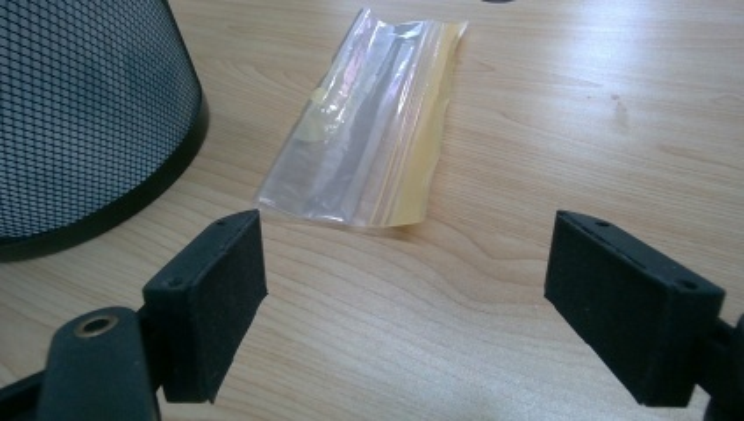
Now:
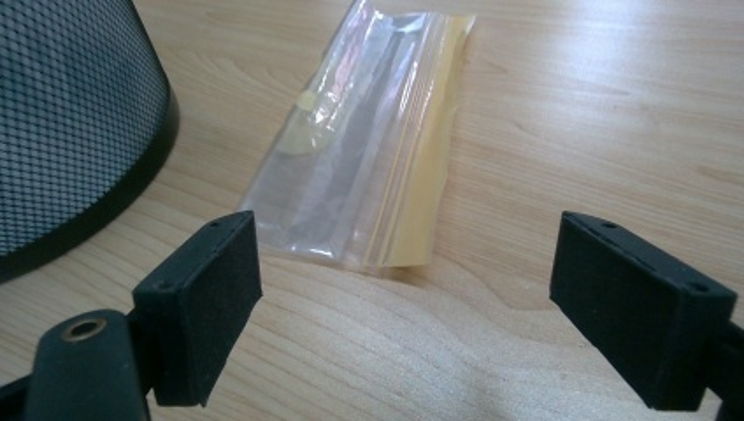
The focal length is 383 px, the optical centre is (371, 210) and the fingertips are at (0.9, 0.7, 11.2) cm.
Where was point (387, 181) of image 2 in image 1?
[389, 162]
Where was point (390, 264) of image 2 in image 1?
[390, 224]
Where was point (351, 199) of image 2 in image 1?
[358, 176]
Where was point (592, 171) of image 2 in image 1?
[565, 149]
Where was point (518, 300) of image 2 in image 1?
[498, 252]
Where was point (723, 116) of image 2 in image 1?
[683, 103]
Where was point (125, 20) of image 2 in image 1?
[164, 33]
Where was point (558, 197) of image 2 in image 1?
[536, 171]
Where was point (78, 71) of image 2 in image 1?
[122, 76]
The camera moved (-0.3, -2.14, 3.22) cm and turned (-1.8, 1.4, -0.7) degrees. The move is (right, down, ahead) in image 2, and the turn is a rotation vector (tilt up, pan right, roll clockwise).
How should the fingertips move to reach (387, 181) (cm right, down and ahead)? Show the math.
Match in image 1: (389, 162)
Lens distortion: small
With the camera's turn undone = (389, 162) rotated by (1.8, -1.4, 0.7) degrees = (380, 150)
Shift in y = 150 - 181 = -31 px
Pixels from centre = 150 - 210 = -60 px
Depth = (focal length * move down - pixels from centre * move ahead) / shift = (383 * (-2.14) - (-60) * 3.22) / (-31) = (-819.62 - (-193.2)) / (-31) = -626.42 / (-31) = 20.2 cm
Right of the camera = (x - centre x) * depth / focal length = (387 - 371) * 20.2 / 383 = 0.8 cm
Down from the camera = (y - centre y) * depth / focal length = (181 - 210) * 20.2 / 383 = -1.5 cm
From the fingertips = (right, down, depth) - fingertips = (0.8, -1.5, 20.2) - (0.9, 0.7, 11.2) = (-0.1, -2.2, 9.0) cm
Would the fingertips close on that exact spot? no
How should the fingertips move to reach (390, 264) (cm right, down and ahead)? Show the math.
Match in image 1: (390, 224)
Lens distortion: small
With the camera's turn undone = (390, 224) rotated by (1.8, -1.4, 0.7) degrees = (381, 212)
Shift in y = 212 - 264 = -52 px
Pixels from centre = 212 - 210 = 2 px
Depth = (focal length * move down - pixels from centre * move ahead) / shift = (383 * (-2.14) - 2 * 3.22) / (-52) = (-819.62 - 6.44) / (-52) = -826.06 / (-52) = 15.9 cm
Right of the camera = (x - centre x) * depth / focal length = (390 - 371) * 15.9 / 383 = 0.8 cm
Down from the camera = (y - centre y) * depth / focal length = (264 - 210) * 15.9 / 383 = 2.2 cm
From the fingertips = (right, down, depth) - fingertips = (0.8, 2.2, 15.9) - (0.9, 0.7, 11.2) = (-0.1, 1.5, 4.7) cm
Would the fingertips close on that exact spot? no
